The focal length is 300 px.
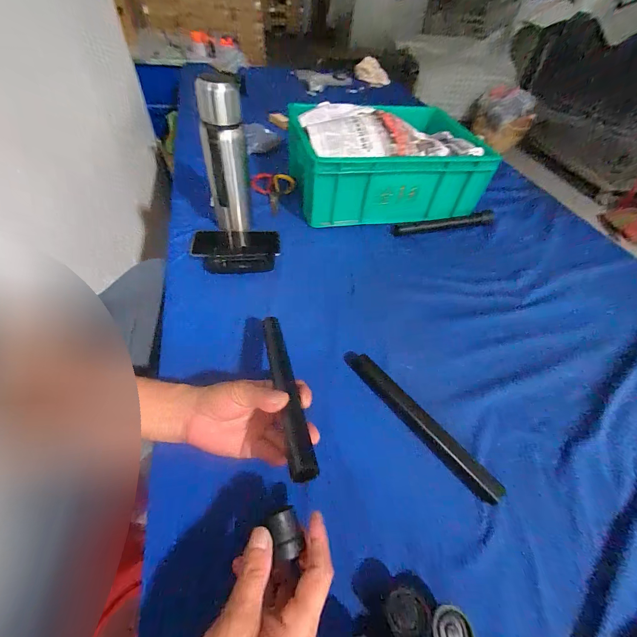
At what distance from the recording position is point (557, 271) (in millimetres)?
607

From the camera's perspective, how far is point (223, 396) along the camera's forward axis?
316 mm

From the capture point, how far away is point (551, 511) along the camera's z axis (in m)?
0.331

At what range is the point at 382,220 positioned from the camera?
65.7 cm

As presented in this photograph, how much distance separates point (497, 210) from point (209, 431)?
0.779m

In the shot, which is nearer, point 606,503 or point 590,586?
point 590,586

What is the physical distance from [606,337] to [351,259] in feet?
1.471

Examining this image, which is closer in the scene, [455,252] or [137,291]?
[137,291]

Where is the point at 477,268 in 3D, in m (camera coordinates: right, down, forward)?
(0.315, -0.100, 0.592)

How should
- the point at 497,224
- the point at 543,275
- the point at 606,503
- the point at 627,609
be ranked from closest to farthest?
the point at 627,609 < the point at 606,503 < the point at 543,275 < the point at 497,224

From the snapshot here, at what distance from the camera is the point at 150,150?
1.893 ft

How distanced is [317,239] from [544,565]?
565 millimetres

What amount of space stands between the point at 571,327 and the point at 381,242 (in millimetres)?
364

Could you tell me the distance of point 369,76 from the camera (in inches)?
52.77

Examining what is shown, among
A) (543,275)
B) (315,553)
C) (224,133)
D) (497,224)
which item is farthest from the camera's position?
(497,224)

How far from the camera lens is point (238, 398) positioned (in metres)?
0.311

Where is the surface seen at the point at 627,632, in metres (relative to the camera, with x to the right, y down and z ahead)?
(0.272, 0.277, 0.264)

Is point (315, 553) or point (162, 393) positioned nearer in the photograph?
point (315, 553)

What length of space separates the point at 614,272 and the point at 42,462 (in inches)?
40.42

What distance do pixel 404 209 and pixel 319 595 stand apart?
642mm

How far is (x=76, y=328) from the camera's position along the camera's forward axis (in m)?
0.477

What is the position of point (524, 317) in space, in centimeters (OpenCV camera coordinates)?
(35.9, -0.1, 52.1)

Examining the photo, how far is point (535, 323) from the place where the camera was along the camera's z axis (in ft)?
1.677
